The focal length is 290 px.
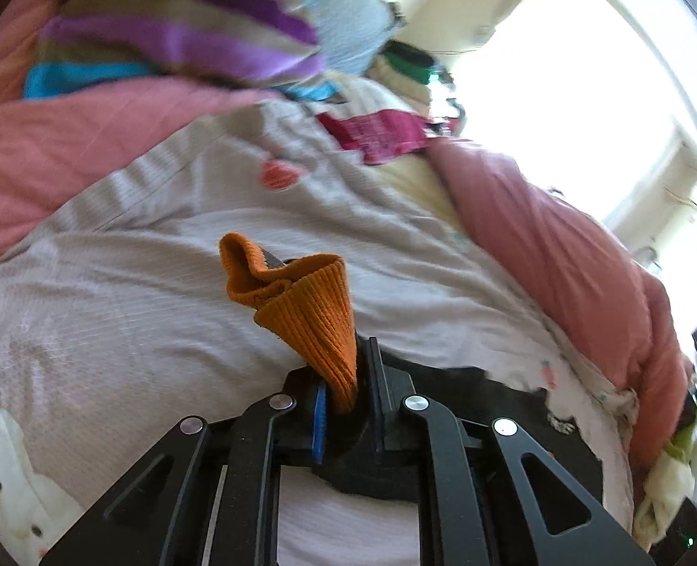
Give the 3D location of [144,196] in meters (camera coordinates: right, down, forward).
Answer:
(-0.181, -0.077, 0.203)

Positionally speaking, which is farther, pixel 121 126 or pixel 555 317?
pixel 555 317

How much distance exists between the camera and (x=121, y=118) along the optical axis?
0.585 feet

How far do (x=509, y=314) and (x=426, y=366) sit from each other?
0.274 metres

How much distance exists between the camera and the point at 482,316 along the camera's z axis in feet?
1.342

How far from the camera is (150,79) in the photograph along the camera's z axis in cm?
20.7

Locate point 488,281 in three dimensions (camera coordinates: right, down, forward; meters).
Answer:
(0.229, -0.003, 0.437)

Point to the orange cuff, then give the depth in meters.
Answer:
(301, 303), 0.087 meters

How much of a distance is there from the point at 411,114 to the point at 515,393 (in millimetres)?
903

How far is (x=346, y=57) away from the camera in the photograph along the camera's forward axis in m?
0.985

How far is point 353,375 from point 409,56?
1887 mm

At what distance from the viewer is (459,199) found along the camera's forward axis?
25.25 inches

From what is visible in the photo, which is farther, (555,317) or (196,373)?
(555,317)

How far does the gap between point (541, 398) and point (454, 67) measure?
2.647m

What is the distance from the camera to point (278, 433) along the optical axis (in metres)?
0.068

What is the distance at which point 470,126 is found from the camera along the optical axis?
221.7 centimetres

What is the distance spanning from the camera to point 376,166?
590mm

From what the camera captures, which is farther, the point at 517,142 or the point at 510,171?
the point at 517,142
